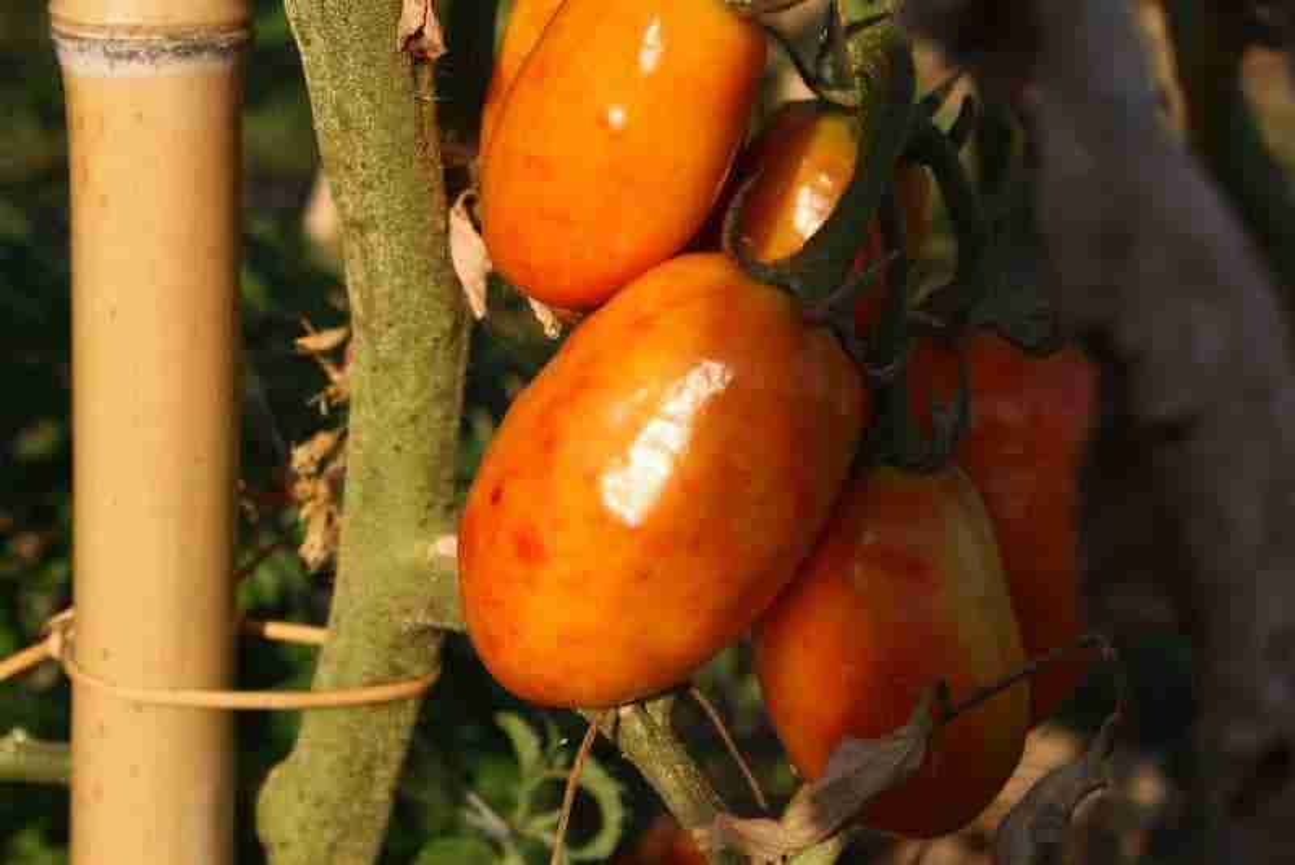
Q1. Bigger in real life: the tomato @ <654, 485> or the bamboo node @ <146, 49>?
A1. The tomato, in real size.

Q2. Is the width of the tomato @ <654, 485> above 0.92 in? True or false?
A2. true

